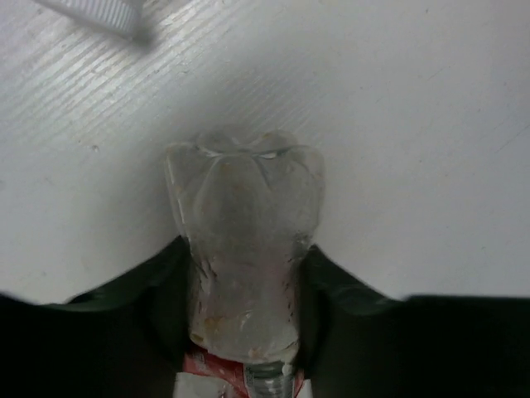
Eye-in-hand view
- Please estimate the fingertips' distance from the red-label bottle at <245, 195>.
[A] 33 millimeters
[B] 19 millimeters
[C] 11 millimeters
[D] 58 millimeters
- A
